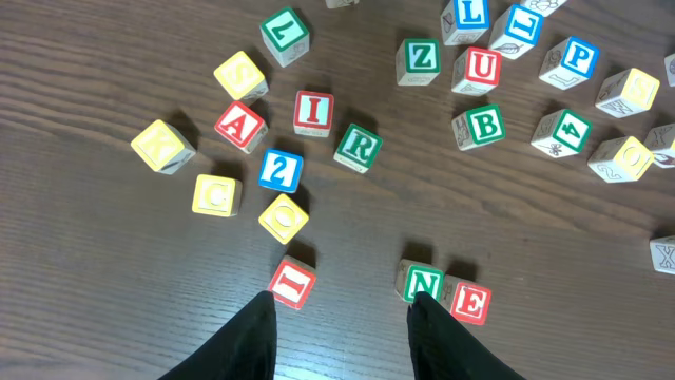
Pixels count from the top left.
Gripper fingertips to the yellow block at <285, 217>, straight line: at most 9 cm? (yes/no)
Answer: no
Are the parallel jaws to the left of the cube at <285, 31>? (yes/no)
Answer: no
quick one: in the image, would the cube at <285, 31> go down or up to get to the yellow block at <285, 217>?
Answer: down
